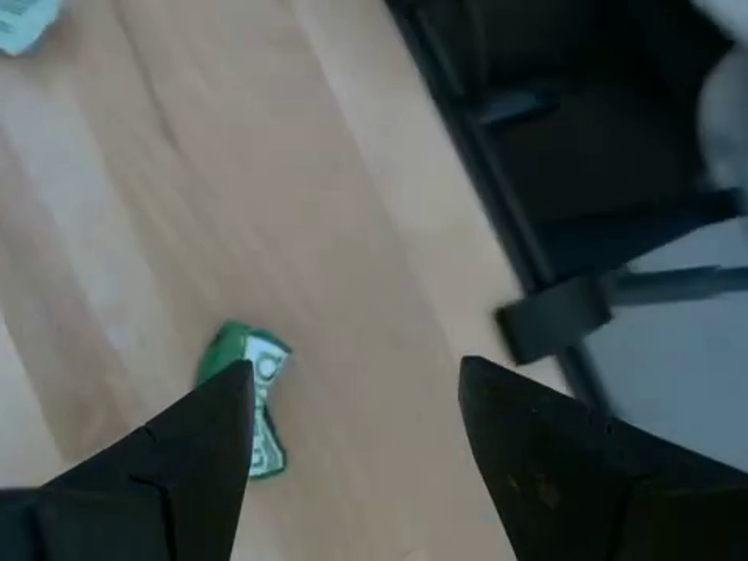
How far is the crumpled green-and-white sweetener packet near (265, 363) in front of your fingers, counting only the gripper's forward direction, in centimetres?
4.5 cm
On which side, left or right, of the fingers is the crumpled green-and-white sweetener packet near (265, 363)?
left
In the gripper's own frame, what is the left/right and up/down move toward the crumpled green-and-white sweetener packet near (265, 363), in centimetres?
left by 2.4 cm and down by 2.2 cm
